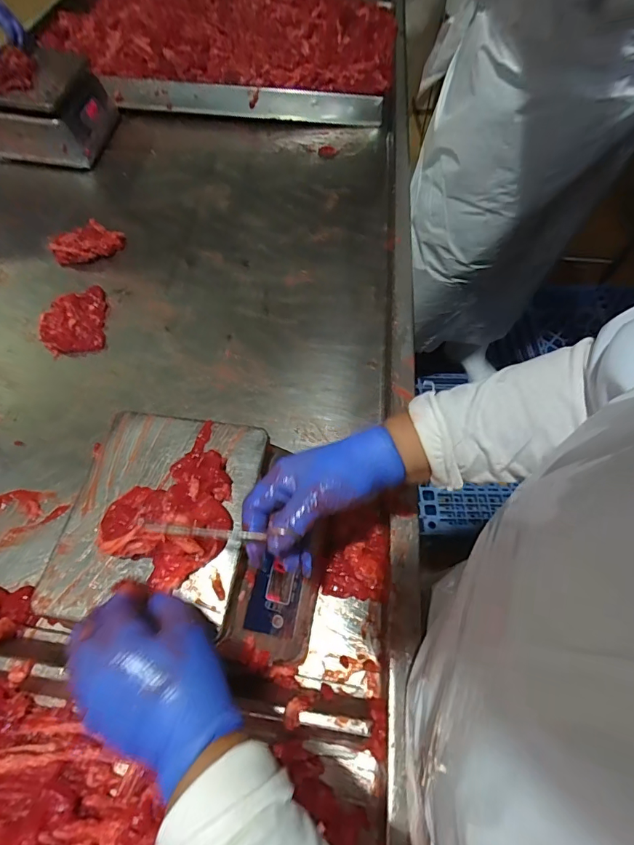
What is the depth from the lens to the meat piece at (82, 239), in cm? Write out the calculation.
Edges: (57, 262), (121, 232)
Actual size parallel to the image plane ≈ 13.5 cm
Size in pixels = √((121 − 57)² + (262 − 232)²) = 71 px
Focal length ≈ 440 px
Distance from the camera = focal length × actual size / size in pixels = 440 × 13.5 / 71 = 83.7 cm
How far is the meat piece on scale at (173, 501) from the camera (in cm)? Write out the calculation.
Edges: (101, 553), (218, 452)
Actual size parallel to the image plane ≈ 15.5 cm
Size in pixels = √((218 − 101)² + (553 − 452)²) = 155 px
Distance from the camera = focal length × actual size / size in pixels = 440 × 15.5 / 155 = 44.0 cm
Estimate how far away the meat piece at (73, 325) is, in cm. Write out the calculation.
Edges: (73, 293), (73, 355)
Actual size parallel to the image plane ≈ 10.6 cm
Size in pixels = 355 − 293 = 62 px
Distance from the camera = focal length × actual size / size in pixels = 440 × 10.6 / 62 = 75.2 cm
